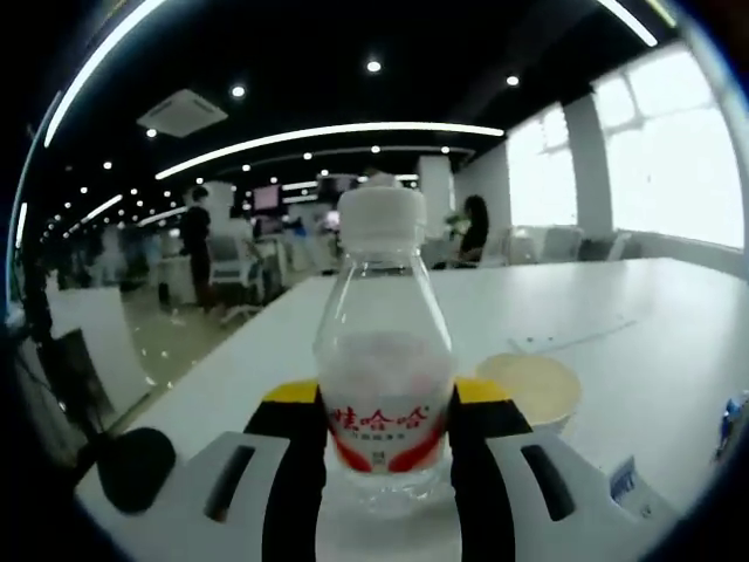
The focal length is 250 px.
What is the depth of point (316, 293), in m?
0.649
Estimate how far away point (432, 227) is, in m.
5.251
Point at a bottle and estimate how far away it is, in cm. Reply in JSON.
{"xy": [383, 348], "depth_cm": 7.6}
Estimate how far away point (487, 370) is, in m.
0.138
